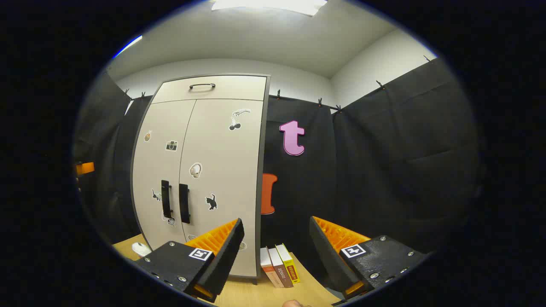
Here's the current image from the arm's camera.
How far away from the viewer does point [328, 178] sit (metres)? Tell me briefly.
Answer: The camera is separated from point [328, 178] by 0.996 m.
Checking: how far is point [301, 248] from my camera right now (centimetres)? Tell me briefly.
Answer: Point [301, 248] is at a depth of 84.6 cm.
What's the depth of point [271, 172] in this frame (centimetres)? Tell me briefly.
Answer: The camera is separated from point [271, 172] by 94.3 cm.
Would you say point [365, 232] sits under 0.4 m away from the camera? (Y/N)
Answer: N
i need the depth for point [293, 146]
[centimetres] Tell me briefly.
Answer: In camera coordinates, point [293, 146] has a depth of 101.1 cm.
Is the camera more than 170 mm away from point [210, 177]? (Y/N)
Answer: Y
